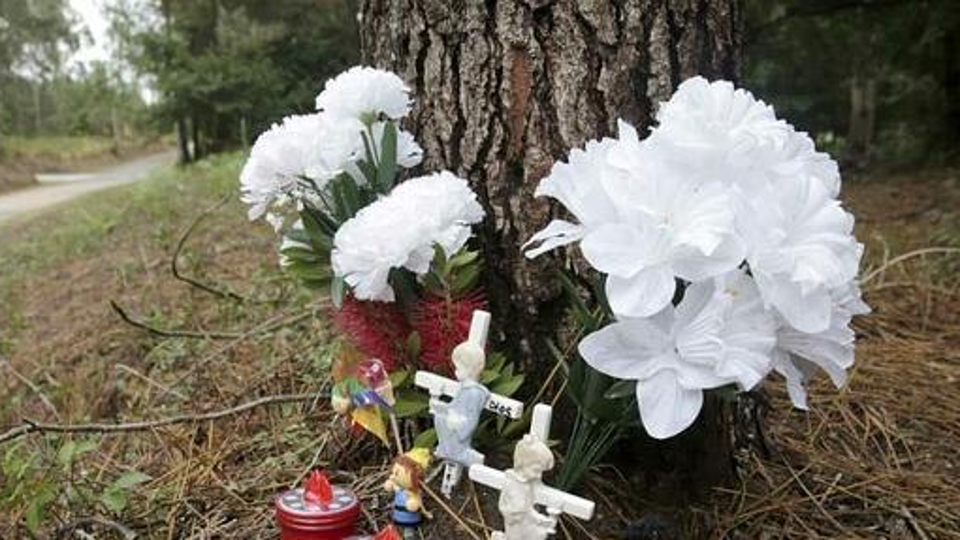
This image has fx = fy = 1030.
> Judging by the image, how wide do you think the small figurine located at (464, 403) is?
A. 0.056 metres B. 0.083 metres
B.
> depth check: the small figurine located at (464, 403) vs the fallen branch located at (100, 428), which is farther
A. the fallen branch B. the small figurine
A.
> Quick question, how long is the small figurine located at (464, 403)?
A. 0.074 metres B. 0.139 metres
B.
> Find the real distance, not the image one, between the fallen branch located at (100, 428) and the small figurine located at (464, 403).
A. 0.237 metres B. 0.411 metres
B.
